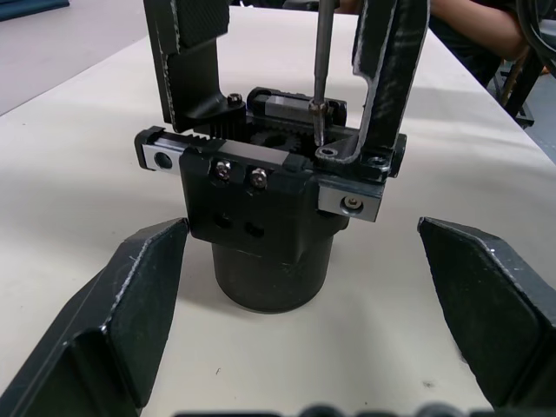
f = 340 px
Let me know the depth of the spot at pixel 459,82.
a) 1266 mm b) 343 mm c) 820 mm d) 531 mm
b

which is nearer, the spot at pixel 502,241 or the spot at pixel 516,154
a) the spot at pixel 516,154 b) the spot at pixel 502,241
b

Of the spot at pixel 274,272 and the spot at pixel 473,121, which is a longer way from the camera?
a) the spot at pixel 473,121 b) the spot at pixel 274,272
a

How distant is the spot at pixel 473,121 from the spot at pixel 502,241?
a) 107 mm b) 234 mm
b

